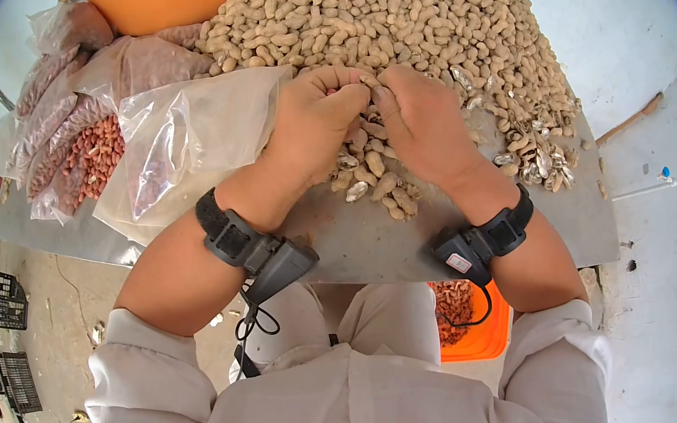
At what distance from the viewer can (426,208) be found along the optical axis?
0.913 ft

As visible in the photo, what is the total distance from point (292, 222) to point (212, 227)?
3.77 inches

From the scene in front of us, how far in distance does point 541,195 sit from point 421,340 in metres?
0.345

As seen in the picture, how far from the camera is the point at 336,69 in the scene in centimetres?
20.9

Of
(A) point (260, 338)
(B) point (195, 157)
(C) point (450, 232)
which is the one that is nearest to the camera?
(B) point (195, 157)

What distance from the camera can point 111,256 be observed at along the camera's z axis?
24.0cm

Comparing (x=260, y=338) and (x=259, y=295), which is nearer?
(x=259, y=295)

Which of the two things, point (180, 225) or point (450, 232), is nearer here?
point (180, 225)

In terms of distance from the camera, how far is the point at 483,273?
0.232 m

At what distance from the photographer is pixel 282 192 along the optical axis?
20.3cm

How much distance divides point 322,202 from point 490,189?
165 millimetres

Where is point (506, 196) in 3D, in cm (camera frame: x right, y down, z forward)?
(14.6, -1.5, 19.8)

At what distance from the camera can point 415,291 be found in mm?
524

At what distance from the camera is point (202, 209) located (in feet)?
0.615

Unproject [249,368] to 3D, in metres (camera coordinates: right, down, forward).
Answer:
(-0.166, 0.291, 0.414)

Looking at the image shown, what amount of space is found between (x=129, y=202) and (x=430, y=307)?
0.569m

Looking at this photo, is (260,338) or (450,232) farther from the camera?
(260,338)

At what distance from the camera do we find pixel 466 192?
20.2 cm

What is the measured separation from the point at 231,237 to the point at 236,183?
42 mm

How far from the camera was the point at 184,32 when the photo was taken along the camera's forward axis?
306 millimetres

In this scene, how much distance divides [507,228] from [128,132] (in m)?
0.439

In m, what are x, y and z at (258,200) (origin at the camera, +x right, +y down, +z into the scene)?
(-0.060, -0.009, 0.195)

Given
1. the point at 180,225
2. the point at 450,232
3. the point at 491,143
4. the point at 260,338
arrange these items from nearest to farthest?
1. the point at 180,225
2. the point at 450,232
3. the point at 491,143
4. the point at 260,338
